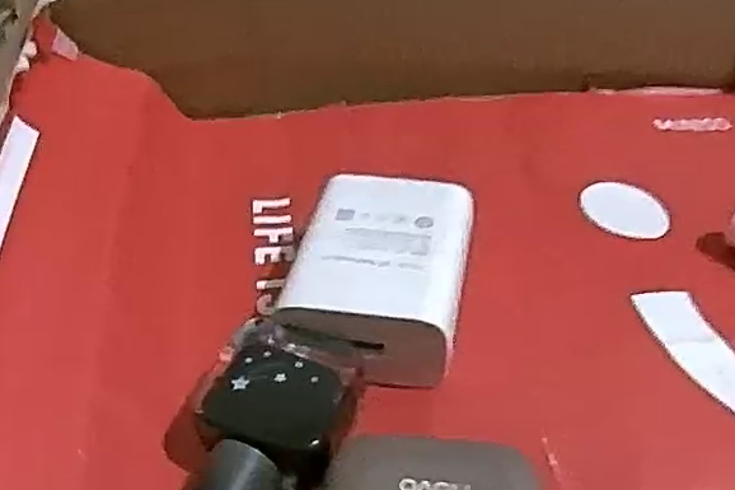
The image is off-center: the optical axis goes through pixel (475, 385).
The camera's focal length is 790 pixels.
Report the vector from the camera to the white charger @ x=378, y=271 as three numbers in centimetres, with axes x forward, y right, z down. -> 19.7, -2.4, -1.9
